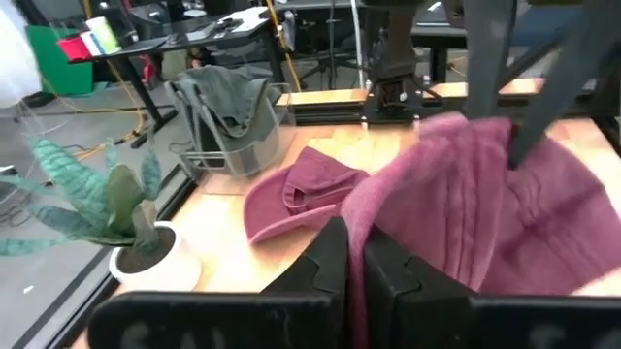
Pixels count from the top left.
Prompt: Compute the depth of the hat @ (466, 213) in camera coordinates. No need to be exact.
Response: 13 centimetres

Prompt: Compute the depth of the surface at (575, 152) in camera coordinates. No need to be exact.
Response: 50 centimetres

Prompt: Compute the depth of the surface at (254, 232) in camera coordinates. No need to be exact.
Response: 50 centimetres

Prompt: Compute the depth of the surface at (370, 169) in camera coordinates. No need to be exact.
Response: 57 centimetres

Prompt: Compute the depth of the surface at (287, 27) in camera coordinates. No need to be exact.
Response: 230 centimetres

